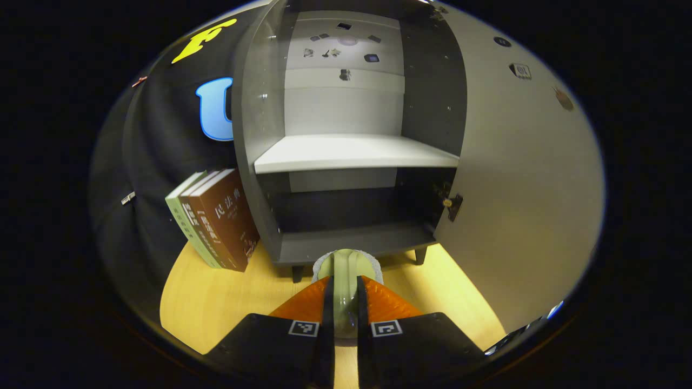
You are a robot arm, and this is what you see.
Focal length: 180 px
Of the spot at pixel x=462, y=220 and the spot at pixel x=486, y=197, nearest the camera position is the spot at pixel x=486, y=197.
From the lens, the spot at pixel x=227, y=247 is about 13.5 inches away.
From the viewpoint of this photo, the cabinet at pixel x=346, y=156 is 9.1 inches away.
